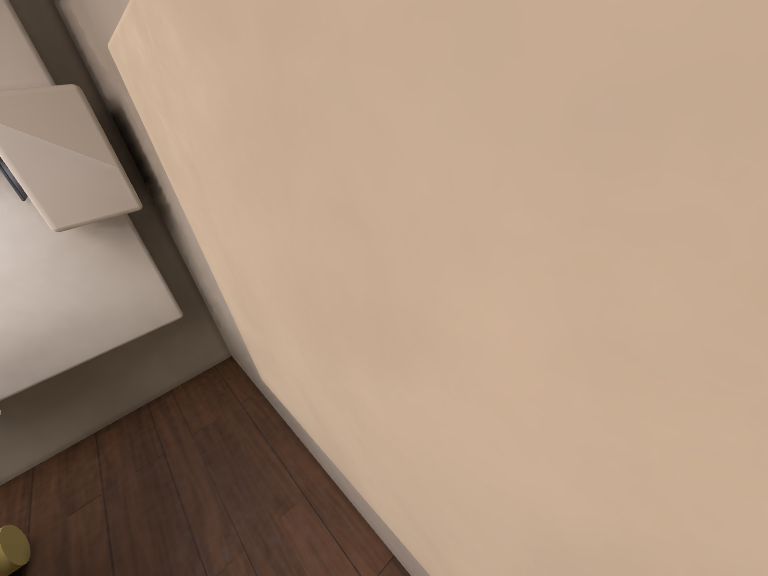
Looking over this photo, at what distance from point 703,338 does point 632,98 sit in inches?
2.80

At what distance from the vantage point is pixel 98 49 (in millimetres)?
1133

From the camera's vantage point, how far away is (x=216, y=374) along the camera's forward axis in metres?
2.227

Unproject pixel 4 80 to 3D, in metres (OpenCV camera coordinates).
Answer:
(-1.375, -0.752, 1.186)

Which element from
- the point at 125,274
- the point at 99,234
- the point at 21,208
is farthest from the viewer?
the point at 125,274

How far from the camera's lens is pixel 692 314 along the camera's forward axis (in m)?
0.095

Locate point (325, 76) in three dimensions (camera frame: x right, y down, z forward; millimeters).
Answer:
(-29, -107, 165)

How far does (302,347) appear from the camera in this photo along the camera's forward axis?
0.416 m

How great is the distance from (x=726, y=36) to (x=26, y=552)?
238.3cm

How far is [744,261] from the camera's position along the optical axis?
0.270 feet

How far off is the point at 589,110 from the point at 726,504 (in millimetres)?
139

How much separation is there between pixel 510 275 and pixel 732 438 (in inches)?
3.29

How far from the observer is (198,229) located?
0.573m

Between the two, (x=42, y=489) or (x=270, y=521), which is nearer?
(x=270, y=521)

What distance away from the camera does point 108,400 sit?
1.934 metres

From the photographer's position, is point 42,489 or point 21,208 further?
point 42,489

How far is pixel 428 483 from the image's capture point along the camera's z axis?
0.305m

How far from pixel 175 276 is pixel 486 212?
2.257 meters

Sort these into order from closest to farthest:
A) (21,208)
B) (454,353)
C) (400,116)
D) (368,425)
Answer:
(400,116)
(454,353)
(368,425)
(21,208)

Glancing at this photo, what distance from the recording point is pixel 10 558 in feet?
4.267

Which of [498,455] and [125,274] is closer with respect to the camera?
[498,455]

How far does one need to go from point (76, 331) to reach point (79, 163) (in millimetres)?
819

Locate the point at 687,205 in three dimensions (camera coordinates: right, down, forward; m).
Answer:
(0.079, -0.022, 0.086)
